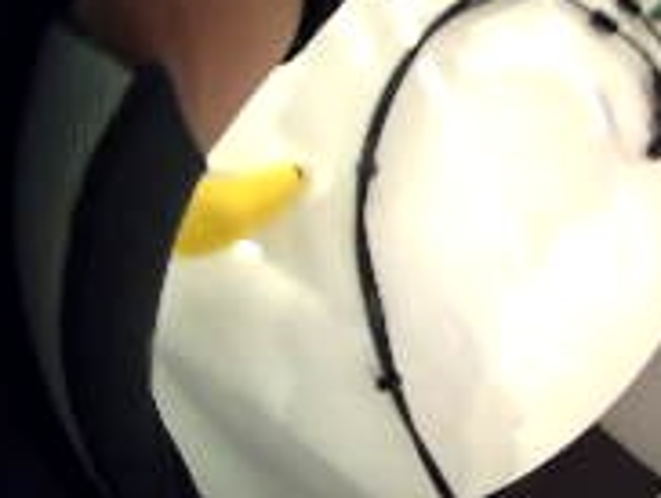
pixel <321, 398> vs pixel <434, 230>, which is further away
Pixel <321, 398>
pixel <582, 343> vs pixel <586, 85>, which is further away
Pixel <582, 343>
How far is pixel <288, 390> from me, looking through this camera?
19.3 centimetres
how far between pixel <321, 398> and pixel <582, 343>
19.8 centimetres
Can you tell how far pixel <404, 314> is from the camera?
17.7 centimetres
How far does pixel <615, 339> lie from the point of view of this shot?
16.4 centimetres
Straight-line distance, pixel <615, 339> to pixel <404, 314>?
18.8 centimetres
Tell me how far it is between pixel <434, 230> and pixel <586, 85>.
15.4 centimetres
